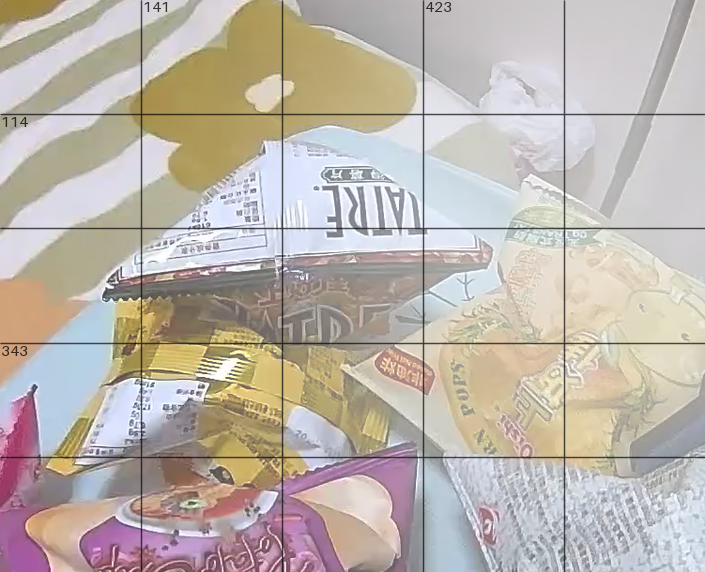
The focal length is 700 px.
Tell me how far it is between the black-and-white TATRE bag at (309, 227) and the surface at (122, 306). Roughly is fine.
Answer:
about 0.08 metres
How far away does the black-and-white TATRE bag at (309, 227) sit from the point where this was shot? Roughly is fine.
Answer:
about 0.22 metres
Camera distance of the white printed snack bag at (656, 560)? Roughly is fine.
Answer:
about 0.13 metres
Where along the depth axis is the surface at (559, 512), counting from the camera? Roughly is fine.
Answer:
about 0.15 metres
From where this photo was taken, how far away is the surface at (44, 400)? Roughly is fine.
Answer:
about 0.27 metres
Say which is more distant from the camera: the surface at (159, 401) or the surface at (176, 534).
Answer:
the surface at (159, 401)
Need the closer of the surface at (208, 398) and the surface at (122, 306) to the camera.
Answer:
the surface at (208, 398)
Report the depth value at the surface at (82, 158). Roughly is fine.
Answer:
about 0.65 metres
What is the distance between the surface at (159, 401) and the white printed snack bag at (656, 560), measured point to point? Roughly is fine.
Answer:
about 0.15 metres
